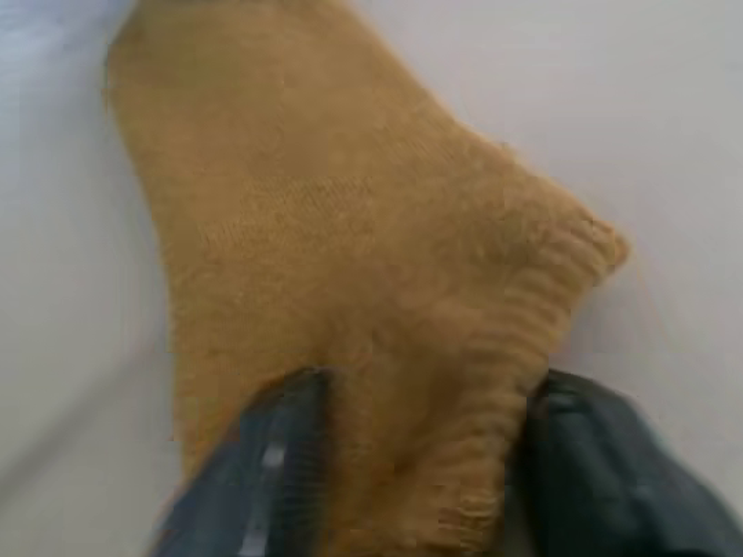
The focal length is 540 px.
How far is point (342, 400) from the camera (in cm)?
9.3
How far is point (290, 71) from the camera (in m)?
0.127
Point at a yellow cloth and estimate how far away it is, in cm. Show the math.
Pixel: (346, 230)
Opposite edges: (181, 433), (448, 114)
Span in the image = √((448 - 181)² + (433 - 114)²) = 416 px
Actual span ≈ 8.5 cm
Distance from the camera = focal length · actual span / span in the image = 540 · 8.5 / 416 = 11.0 cm
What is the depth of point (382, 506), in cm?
8.0
